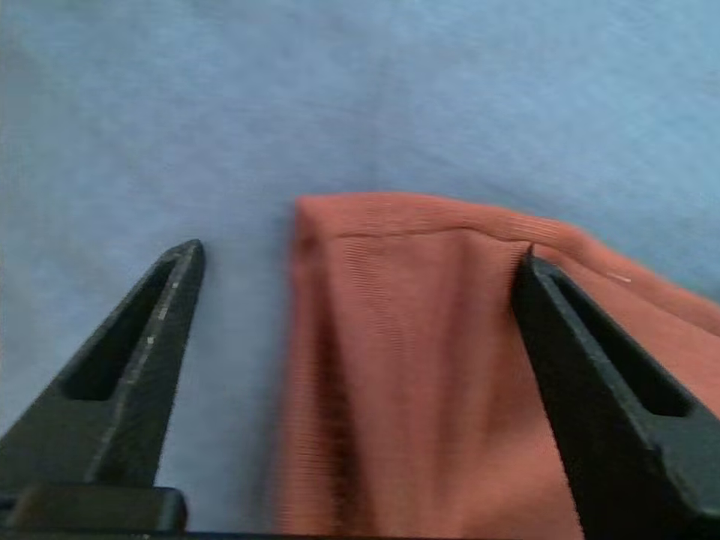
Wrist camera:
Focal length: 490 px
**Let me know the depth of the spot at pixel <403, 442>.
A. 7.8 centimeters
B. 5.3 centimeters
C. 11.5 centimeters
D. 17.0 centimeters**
C

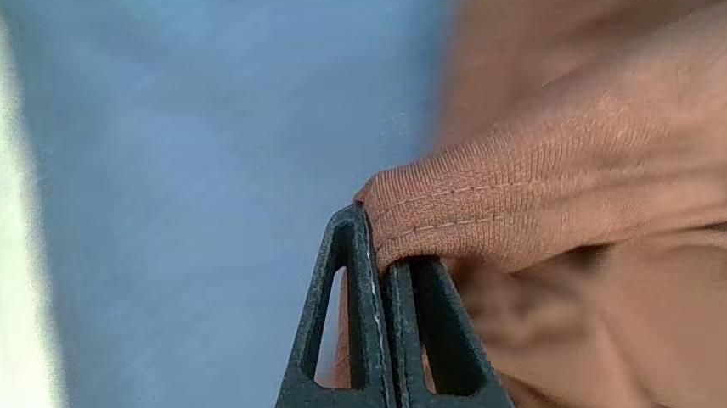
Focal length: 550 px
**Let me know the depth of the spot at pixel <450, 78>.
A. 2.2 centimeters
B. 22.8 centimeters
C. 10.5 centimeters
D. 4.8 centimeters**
B

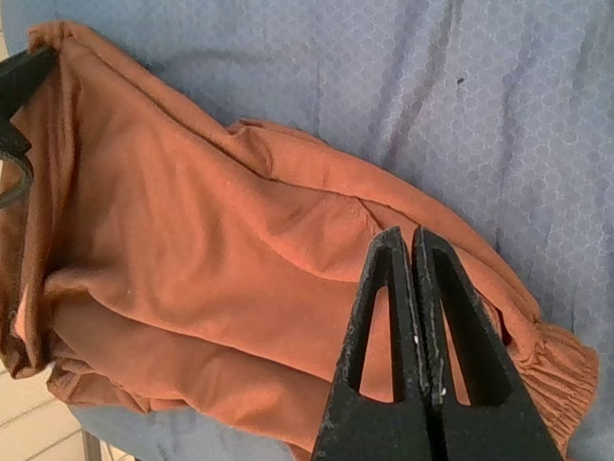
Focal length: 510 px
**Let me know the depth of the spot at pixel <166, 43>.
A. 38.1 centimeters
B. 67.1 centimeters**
A

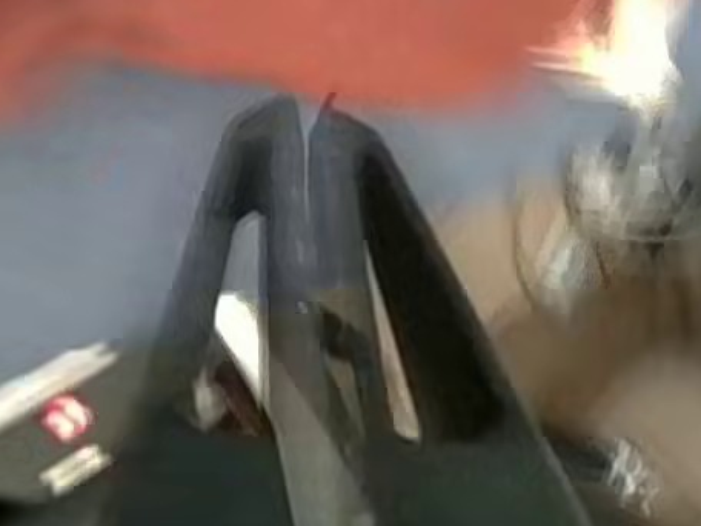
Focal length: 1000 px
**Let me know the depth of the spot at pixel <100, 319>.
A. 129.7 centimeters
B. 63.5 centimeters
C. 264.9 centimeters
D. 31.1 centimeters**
D

